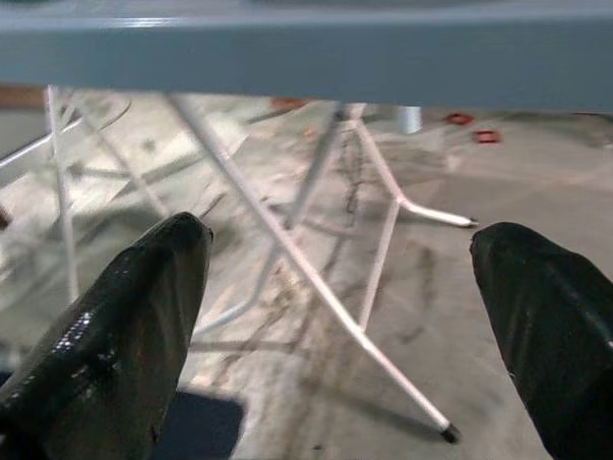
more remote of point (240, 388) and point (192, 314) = point (240, 388)
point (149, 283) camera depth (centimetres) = 6.9
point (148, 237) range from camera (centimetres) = 8.2
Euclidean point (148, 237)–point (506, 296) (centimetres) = 7.4
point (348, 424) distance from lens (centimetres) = 79.8
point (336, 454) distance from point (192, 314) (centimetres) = 79.4
